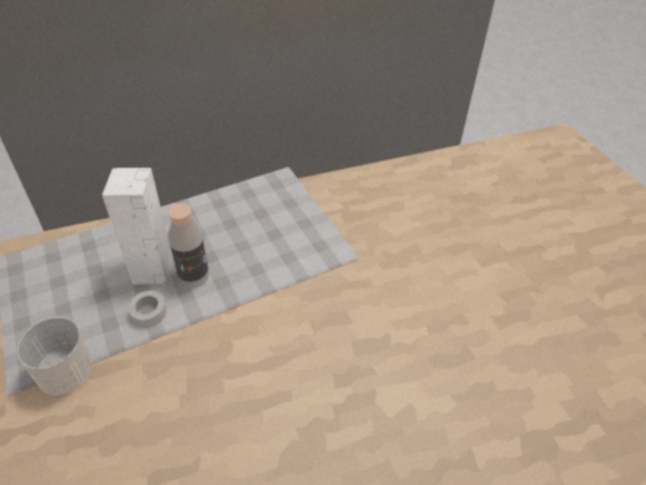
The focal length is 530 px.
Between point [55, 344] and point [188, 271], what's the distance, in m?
0.198 m
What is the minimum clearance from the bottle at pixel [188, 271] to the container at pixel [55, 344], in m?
0.155 m
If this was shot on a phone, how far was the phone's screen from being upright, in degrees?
47 deg
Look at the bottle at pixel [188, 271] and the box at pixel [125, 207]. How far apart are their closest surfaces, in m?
0.015 m
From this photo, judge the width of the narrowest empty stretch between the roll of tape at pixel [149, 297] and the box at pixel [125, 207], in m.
0.027 m
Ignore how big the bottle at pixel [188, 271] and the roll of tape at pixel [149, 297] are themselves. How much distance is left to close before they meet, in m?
0.038 m
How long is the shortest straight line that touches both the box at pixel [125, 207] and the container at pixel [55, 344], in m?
0.116 m
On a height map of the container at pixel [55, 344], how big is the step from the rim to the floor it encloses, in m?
0.060 m
